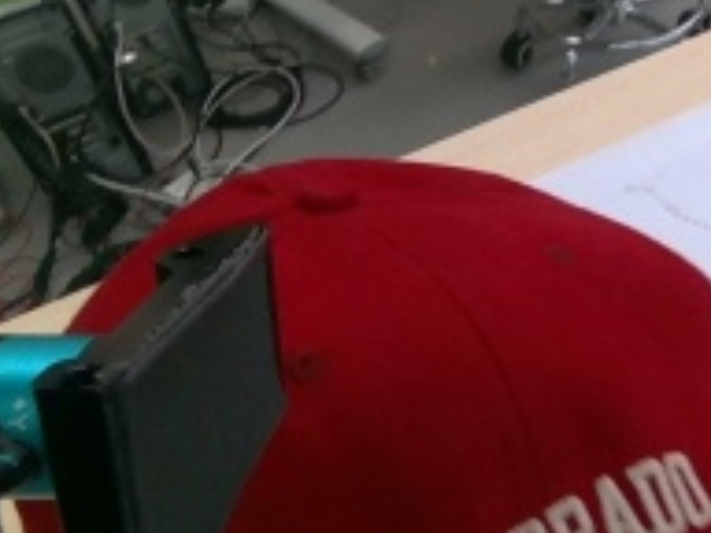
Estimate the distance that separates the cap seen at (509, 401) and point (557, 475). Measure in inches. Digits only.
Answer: 0.8
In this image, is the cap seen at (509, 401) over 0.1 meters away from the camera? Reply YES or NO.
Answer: YES
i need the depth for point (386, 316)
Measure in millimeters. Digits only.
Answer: 179
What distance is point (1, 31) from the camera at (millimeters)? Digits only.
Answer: 1262
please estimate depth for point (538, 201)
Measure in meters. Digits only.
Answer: 0.225
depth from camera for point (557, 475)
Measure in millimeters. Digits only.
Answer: 175
